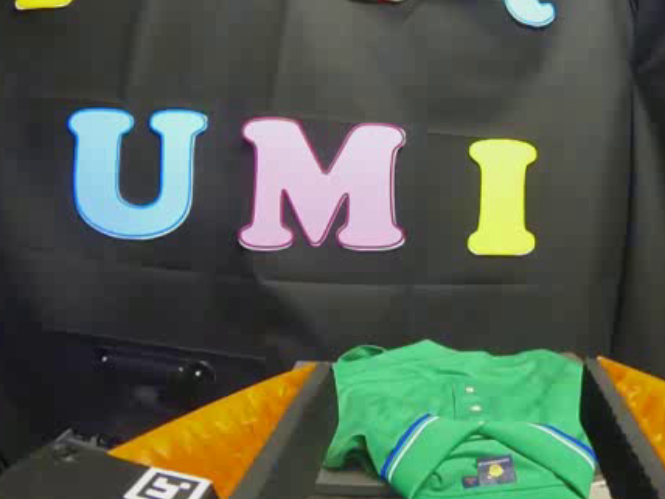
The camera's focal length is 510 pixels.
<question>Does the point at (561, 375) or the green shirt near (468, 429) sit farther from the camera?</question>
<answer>point at (561, 375)</answer>
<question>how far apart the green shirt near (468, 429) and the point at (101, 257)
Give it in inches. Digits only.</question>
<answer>36</answer>
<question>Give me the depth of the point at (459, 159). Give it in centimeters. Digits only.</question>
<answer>108</answer>
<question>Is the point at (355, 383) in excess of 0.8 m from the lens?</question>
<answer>no</answer>
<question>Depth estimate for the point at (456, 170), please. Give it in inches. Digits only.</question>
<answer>43</answer>
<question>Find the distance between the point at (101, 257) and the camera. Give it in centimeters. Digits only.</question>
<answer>105</answer>
